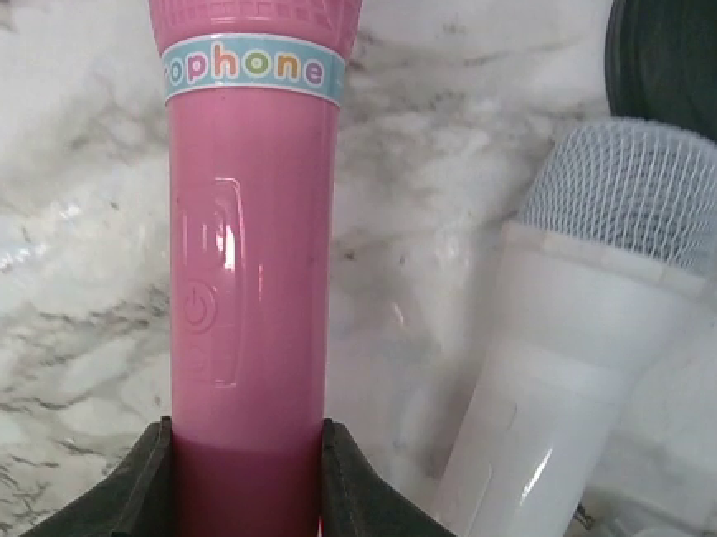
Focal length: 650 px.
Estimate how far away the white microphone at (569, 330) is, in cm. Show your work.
True span ~ 3.8 cm
Edges: (497, 290), (641, 371)
Span in pixels = sqrt((641 - 497)**2 + (371 - 290)**2) = 165 px
Depth = focal length * true span / span in pixels = 650 * 3.8 / 165 = 15.0 cm
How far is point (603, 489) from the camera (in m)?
0.19
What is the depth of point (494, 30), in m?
0.18
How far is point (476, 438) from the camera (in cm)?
16.4
